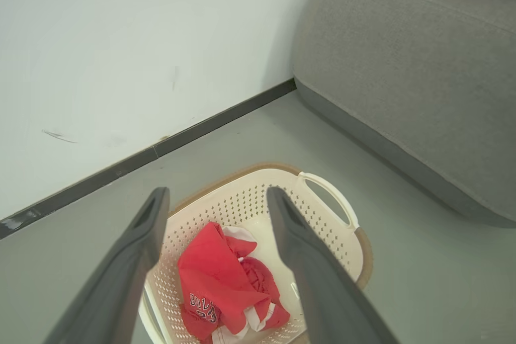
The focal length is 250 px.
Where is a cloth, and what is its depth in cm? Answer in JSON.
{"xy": [231, 292], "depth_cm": 33.7}
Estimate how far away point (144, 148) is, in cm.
58.1
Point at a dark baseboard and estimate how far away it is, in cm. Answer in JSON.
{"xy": [88, 185], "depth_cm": 54.3}
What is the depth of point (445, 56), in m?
0.340
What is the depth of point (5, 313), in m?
0.388
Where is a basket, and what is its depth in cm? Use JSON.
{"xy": [229, 203], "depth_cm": 40.5}
